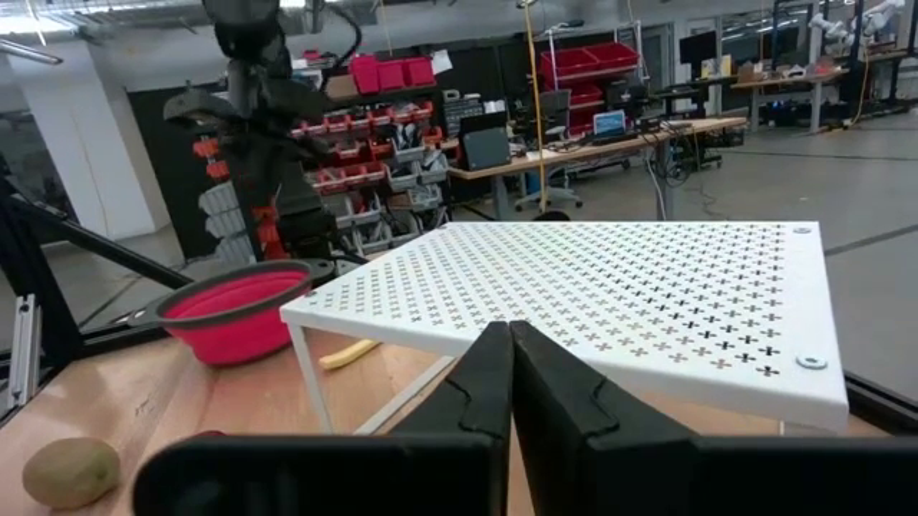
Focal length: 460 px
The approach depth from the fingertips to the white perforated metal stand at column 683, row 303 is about 13 centimeters.
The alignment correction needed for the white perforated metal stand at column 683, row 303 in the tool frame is 11 centimeters right and 5 centimeters down.
